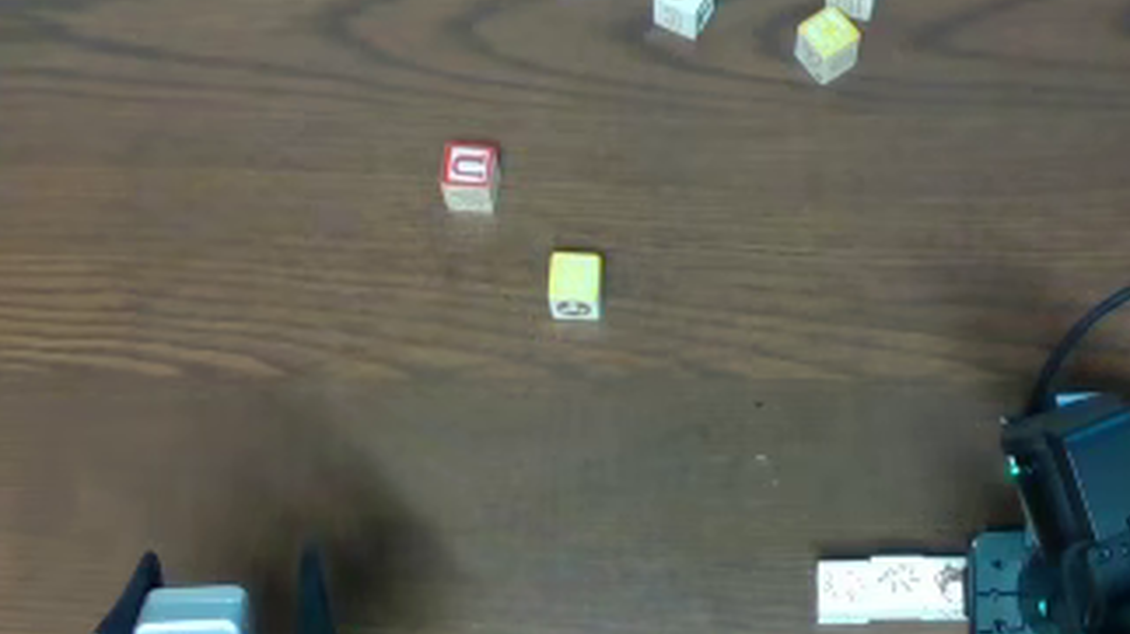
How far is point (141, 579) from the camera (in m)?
0.74
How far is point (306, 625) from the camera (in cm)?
72.0
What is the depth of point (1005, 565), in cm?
78.9
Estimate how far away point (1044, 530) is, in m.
0.70
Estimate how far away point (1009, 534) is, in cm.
78.8
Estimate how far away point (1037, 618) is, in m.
0.77
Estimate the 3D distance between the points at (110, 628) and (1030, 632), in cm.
43.5
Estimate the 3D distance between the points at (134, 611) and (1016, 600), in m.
0.42
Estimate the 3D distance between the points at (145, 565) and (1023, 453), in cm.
40.5
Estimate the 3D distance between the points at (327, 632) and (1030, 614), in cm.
33.3
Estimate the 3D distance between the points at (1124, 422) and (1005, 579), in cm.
14.8
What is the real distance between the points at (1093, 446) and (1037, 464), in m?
0.03
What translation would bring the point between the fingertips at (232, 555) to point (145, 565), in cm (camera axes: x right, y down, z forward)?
-3.6, 0.4, -1.8
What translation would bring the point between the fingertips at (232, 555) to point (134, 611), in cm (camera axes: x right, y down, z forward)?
-3.3, 2.3, -3.8
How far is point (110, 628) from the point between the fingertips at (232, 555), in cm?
7.0
